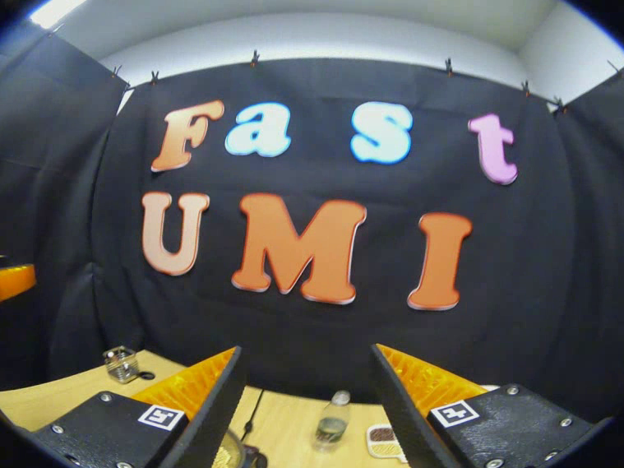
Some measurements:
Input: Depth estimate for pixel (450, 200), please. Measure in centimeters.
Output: 67.3 cm
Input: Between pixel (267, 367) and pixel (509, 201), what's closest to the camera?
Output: pixel (509, 201)
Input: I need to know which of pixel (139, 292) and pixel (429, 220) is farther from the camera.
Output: pixel (139, 292)
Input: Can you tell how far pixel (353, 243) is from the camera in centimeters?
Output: 70.9 cm
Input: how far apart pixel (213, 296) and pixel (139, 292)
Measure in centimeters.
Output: 33.7 cm
